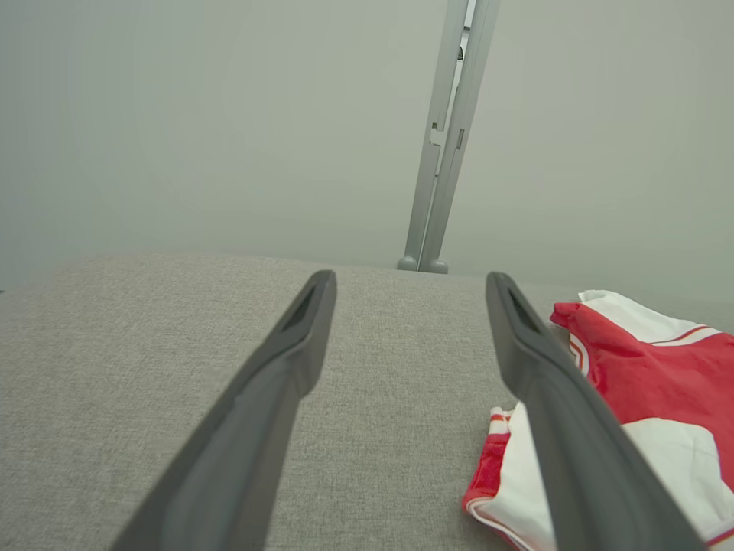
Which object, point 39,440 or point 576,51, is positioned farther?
point 576,51

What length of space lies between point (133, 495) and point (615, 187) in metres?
0.82

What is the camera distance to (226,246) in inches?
29.60

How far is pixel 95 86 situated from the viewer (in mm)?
616

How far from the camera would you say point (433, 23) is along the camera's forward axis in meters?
0.56

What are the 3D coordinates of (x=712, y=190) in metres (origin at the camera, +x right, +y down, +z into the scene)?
(0.702, -0.171, 0.682)

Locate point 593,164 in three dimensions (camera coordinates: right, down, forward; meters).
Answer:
(0.427, -0.209, 0.662)

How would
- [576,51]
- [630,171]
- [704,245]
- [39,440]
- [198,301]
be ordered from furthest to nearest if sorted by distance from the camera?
1. [704,245]
2. [630,171]
3. [576,51]
4. [198,301]
5. [39,440]

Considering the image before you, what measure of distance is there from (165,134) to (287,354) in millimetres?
709

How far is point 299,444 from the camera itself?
0.753 feet

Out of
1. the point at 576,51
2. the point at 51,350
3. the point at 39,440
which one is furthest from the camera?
the point at 576,51

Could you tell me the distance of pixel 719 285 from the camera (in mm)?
790

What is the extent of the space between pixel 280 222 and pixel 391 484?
586mm

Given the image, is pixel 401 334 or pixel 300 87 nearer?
pixel 401 334

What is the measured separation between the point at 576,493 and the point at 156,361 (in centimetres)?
28.9

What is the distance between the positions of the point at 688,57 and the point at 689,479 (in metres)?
0.73

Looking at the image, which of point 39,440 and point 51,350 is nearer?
point 39,440

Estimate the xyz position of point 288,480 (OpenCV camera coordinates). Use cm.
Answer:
(-4.3, 11.2, 21.1)

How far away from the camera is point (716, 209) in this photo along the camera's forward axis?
69.9cm

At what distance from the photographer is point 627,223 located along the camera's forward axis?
2.357 ft

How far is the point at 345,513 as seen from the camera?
19.9 cm

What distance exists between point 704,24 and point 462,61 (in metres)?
0.42

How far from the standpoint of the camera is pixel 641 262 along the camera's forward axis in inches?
29.94
